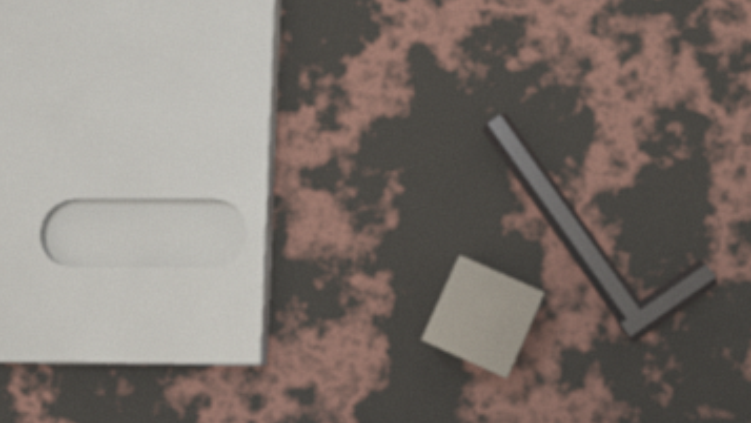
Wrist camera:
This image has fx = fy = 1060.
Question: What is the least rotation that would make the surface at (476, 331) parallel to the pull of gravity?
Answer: 90 deg

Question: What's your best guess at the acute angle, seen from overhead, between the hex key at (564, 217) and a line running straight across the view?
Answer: 56 deg

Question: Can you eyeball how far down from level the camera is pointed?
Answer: 78 deg

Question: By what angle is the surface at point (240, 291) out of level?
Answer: 0 deg

